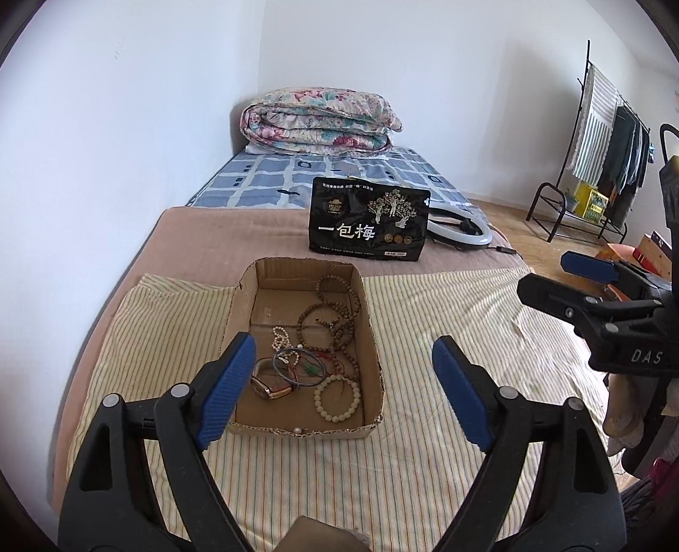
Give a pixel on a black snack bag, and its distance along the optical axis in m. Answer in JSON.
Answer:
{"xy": [368, 223], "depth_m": 0.511}

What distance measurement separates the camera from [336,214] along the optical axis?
1.641 ft

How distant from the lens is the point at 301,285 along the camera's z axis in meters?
0.43

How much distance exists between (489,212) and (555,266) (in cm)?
65.0

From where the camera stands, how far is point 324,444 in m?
0.26

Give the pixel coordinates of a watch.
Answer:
[272,385]

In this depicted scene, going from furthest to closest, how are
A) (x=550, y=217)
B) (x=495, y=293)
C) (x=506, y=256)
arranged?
(x=550, y=217) → (x=506, y=256) → (x=495, y=293)

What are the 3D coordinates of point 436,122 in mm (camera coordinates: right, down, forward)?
(650, -1019, 1476)

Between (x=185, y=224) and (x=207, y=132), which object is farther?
(x=207, y=132)

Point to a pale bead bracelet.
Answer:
(337, 400)

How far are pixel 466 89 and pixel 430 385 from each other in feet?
6.08

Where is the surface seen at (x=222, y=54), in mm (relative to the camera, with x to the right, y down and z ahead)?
(-444, -824, 660)

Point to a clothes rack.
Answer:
[598, 146]

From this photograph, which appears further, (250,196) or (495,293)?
(250,196)

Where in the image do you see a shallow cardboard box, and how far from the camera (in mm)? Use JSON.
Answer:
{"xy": [299, 267], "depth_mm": 415}

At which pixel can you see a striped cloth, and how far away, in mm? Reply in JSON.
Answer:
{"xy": [443, 313], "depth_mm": 436}

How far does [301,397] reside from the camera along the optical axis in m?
0.29

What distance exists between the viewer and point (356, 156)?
1164 millimetres

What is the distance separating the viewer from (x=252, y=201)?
0.71 m

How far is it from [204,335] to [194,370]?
0.193 feet

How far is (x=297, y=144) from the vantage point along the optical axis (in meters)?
1.09

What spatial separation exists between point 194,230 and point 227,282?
210 mm

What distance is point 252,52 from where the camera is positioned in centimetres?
97.6
